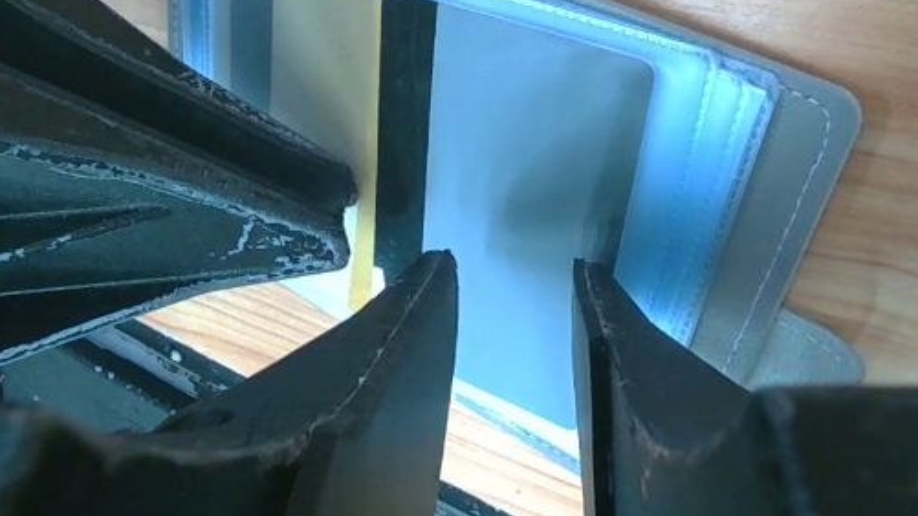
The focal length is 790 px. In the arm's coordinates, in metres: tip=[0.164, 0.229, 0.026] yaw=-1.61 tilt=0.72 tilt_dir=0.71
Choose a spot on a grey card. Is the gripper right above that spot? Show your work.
Grey card: at (528, 143)
Going straight down, the gripper lands at: (534, 255)
Offset right in the image: about -0.001 m
Offset up in the image: about 0.024 m
Image right, in the arm's axes = (cos(yaw), sin(yaw)) = (cos(-1.61), sin(-1.61)) = (-0.039, -0.999)
Image up, in the arm's axes = (-sin(yaw), cos(yaw)) = (0.999, -0.039)
Move = offset right * image right + offset up * image up = -0.001 * (-0.039, -0.999) + 0.024 * (0.999, -0.039) = (0.024, 0.000) m
Target = tip + move = (0.164, 0.229) + (0.024, 0.000) = (0.188, 0.229) m
Length of the move = sqrt(0.024^2 + 0.000^2) = 0.024 m
Lined up (within 0.02 m)? 0.024 >= 0.02, so no
